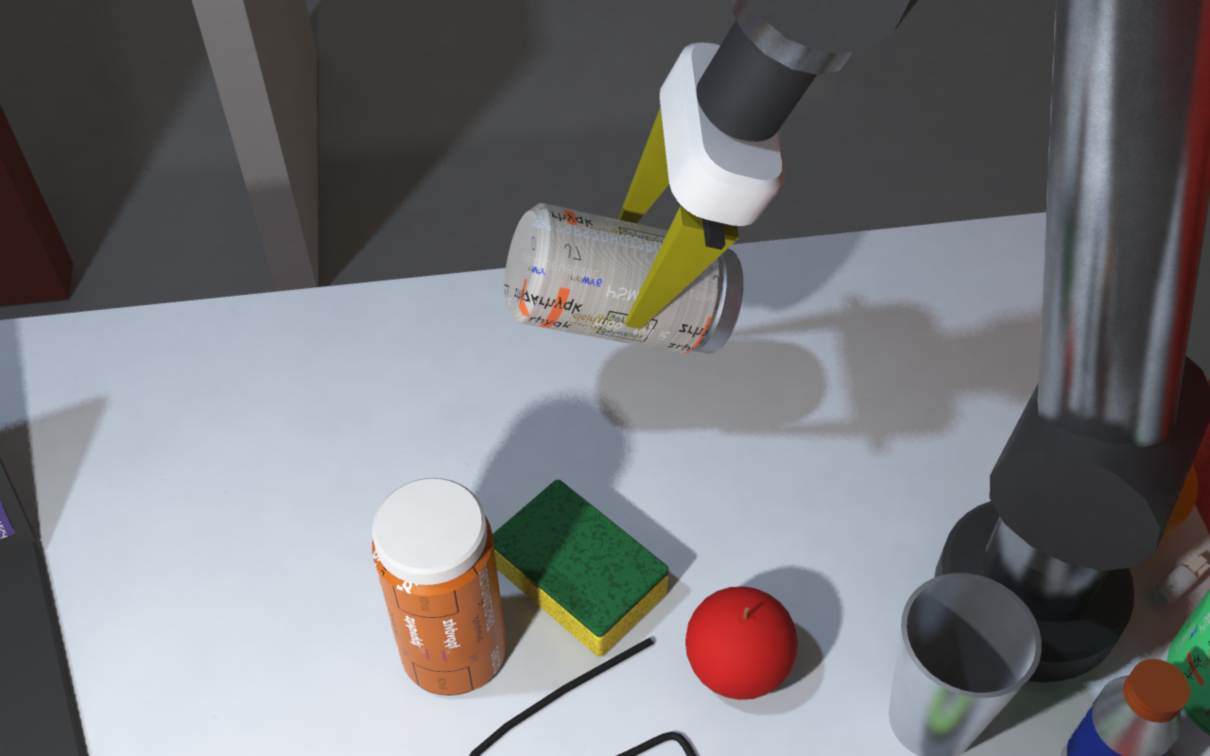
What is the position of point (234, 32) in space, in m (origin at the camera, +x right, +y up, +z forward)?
(-0.435, 0.406, 1.570)

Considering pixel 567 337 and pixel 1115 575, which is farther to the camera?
pixel 567 337

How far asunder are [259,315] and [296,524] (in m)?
0.192

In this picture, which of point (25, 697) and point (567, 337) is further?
point (567, 337)

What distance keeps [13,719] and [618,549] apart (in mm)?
375

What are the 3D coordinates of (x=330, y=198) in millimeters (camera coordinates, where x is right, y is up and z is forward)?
(-425, 277, 2065)

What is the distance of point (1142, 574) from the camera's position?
0.865m

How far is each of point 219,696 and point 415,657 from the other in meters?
0.134

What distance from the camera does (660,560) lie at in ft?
2.737

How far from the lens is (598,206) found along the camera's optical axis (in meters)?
2.053

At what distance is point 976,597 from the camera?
749 millimetres

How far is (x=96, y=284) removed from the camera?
1955mm

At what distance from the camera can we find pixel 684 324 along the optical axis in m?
0.830

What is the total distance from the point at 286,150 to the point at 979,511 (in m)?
1.194

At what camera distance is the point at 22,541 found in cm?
86.6

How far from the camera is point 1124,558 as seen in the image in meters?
0.698

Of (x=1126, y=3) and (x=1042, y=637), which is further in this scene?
(x=1042, y=637)

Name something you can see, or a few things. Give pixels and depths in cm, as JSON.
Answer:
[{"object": "sponge", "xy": [579, 567], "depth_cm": 83.1}, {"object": "bottle", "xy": [1133, 713], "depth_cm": 70.2}]
